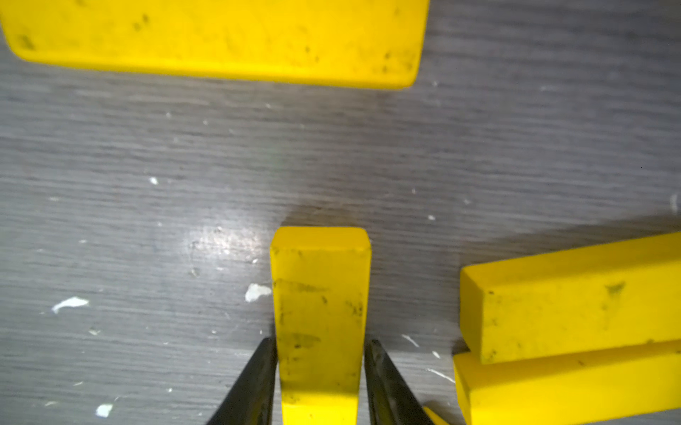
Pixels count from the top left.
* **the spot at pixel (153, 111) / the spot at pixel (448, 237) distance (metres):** 0.096
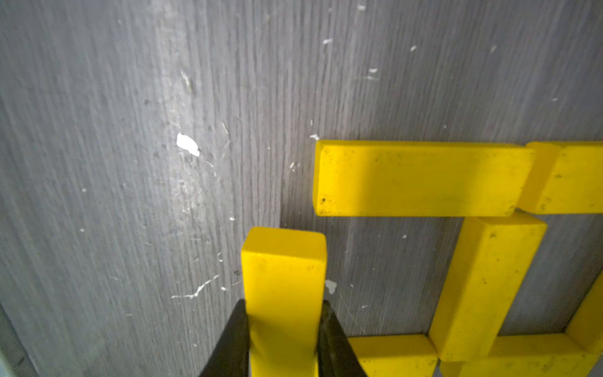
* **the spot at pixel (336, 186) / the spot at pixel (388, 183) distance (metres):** 0.021
